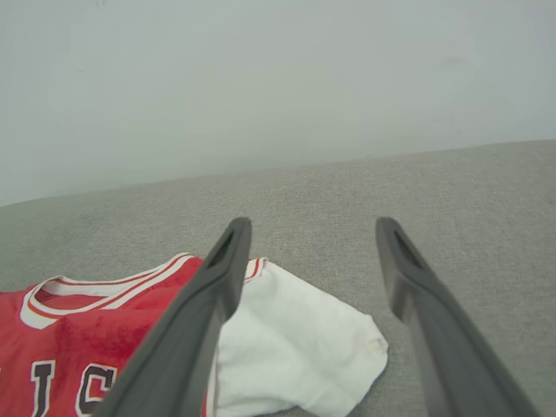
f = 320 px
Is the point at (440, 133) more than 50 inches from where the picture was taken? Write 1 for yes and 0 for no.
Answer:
0
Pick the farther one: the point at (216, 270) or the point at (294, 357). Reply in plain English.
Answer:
The point at (294, 357) lies farther out.
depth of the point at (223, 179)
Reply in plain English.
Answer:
Roughly 18.1 inches from the viewpoint.
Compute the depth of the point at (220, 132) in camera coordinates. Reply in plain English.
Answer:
Approximately 24.3 inches.
